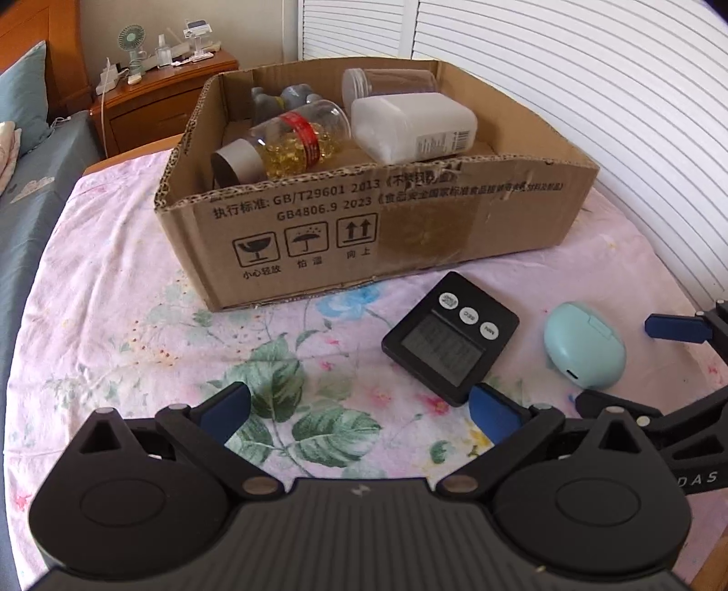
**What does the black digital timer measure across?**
5 cm

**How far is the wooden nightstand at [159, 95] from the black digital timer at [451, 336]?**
104 cm

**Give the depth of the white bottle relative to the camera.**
21 cm

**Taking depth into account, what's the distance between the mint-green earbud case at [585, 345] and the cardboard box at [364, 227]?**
14 cm

